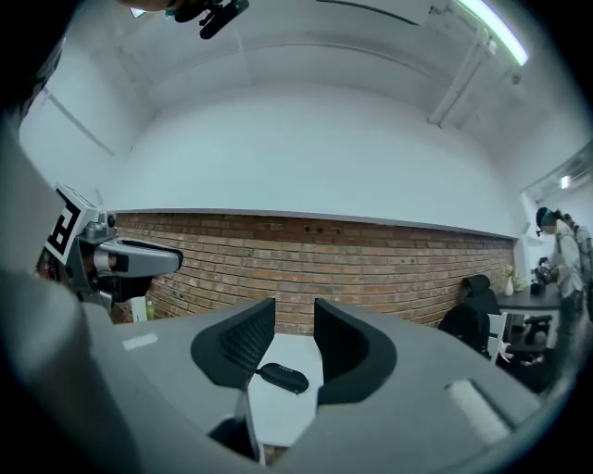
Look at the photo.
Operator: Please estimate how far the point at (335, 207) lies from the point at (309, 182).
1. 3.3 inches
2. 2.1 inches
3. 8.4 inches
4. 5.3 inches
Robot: 3. 8.4 inches
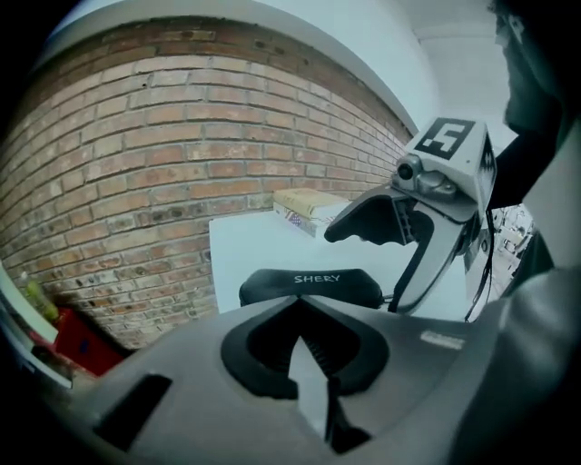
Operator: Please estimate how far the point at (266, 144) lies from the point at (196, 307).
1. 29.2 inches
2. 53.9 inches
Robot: 1. 29.2 inches
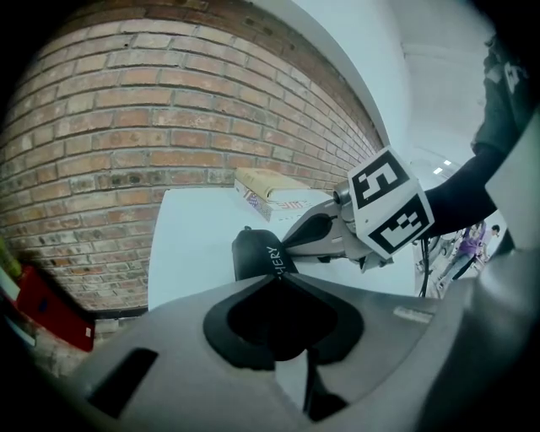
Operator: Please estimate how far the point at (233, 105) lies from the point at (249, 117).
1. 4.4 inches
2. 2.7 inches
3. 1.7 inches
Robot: 2. 2.7 inches
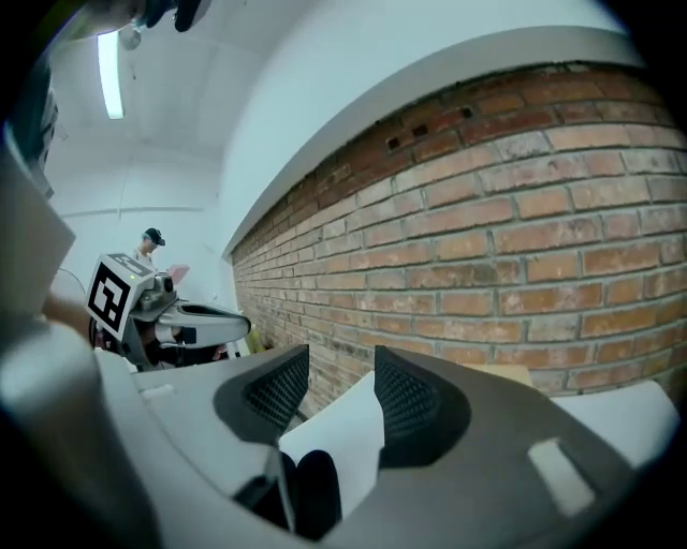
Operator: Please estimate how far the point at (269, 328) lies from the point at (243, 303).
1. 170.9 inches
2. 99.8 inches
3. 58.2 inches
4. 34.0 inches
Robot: 4. 34.0 inches
